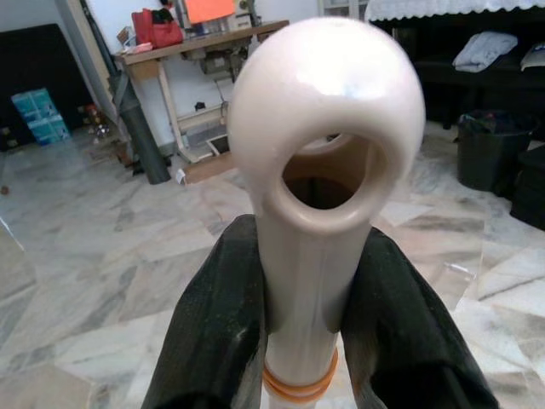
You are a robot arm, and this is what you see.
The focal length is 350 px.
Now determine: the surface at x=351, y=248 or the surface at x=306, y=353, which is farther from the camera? the surface at x=306, y=353
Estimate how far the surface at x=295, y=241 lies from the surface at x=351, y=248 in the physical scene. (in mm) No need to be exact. 11 millimetres
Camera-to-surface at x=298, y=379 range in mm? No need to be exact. 96 millimetres
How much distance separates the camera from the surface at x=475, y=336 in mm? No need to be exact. 907 millimetres
